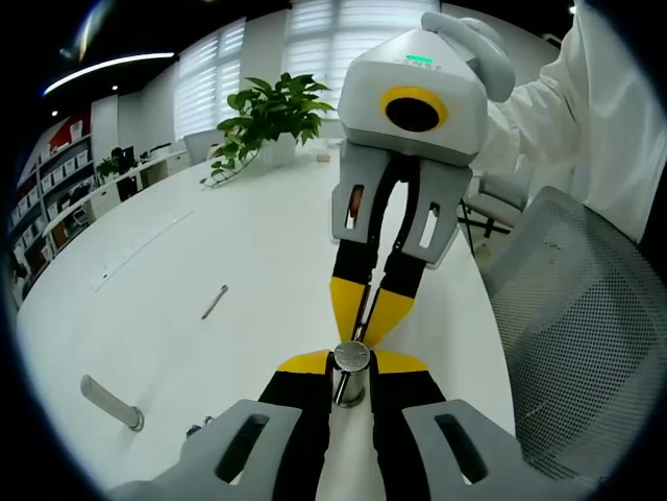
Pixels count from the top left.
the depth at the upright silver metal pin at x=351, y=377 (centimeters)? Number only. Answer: 11.1
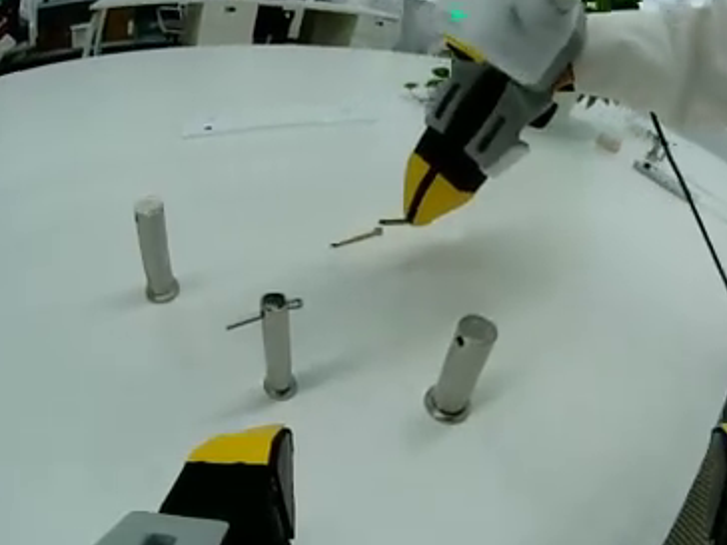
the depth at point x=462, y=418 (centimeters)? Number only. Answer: 22.4
